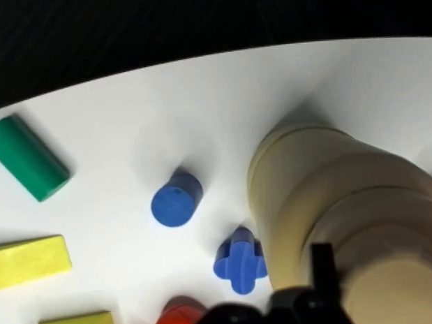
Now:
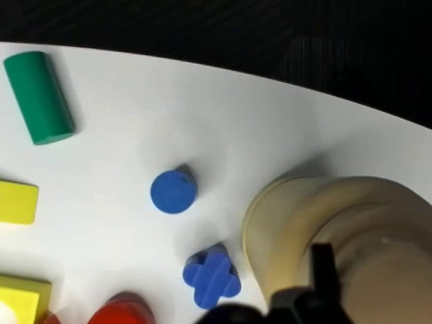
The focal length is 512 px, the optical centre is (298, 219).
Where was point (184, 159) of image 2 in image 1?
[177, 162]
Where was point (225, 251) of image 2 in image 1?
[247, 232]
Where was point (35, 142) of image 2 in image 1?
[39, 199]
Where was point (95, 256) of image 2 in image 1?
[136, 276]
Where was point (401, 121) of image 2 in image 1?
[374, 41]
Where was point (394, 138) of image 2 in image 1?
[373, 62]
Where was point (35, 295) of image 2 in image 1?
out of view
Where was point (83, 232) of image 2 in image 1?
[117, 260]
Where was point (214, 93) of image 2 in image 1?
[179, 88]
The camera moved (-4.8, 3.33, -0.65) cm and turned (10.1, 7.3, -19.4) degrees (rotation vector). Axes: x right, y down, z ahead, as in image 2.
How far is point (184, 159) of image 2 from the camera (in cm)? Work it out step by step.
In image 1: (177, 162)
Lens distortion: small
Without the rotation = (177, 162) rotated by (-10.1, -7.3, 19.4) degrees = (120, 201)
Disparity in x = 120 - 184 = -64 px
Pixels from centre = 120 - 298 = -178 px
Depth = (focal length · move right - pixels from centre · move ahead) / disparity = (512 · (-4.8) - (-178) · (-0.65)) / (-64) = (-2457.6 - 115.7) / (-64) = -2573.3 / (-64) = 40.2 cm
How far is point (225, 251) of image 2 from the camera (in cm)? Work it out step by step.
In image 1: (247, 232)
Lens distortion: small
Without the rotation = (247, 232) rotated by (-10.1, -7.3, 19.4) degrees = (162, 293)
Disparity in x = 162 - 225 = -63 px
Pixels from centre = 162 - 298 = -136 px
Depth = (focal length · move right - pixels from centre · move ahead) / disparity = (512 · (-4.8) - (-136) · (-0.65)) / (-63) = (-2457.6 - 88.4) / (-63) = -2546 / (-63) = 40.4 cm
